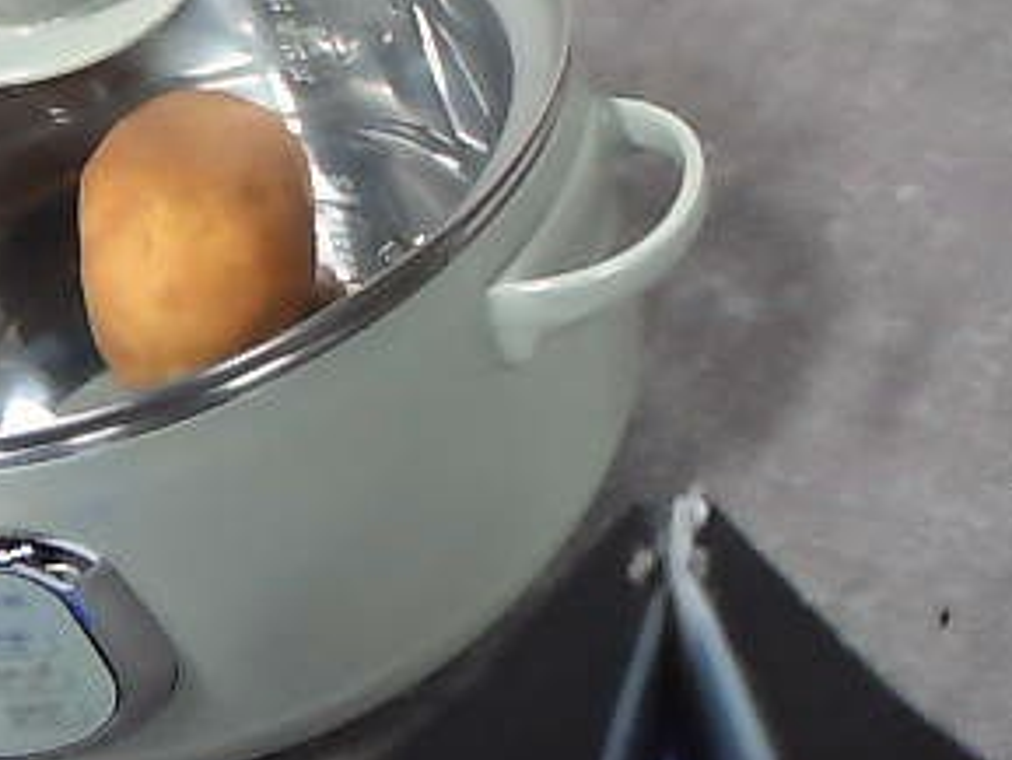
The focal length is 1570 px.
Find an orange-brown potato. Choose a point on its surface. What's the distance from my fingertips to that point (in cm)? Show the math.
Where the fingertips would meet: at (670, 541), depth: about 13.4 cm
Orange-brown potato: at (194, 236), depth: about 39.6 cm
Forward = object depth - fingertip depth = 39.6 - 13.4 = 26.2 cm
Right of the fingertips: about -12.0 cm
Down from the fingertips: about -2.6 cm
Total distance = sqrt(forward^2 + right^2 + down^2) = sqrt(26.2^2 + (-12.0)^2 + (-2.6)^2) = 28.9 cm
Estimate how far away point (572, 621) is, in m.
0.105
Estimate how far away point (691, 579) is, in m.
0.113
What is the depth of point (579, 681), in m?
0.097
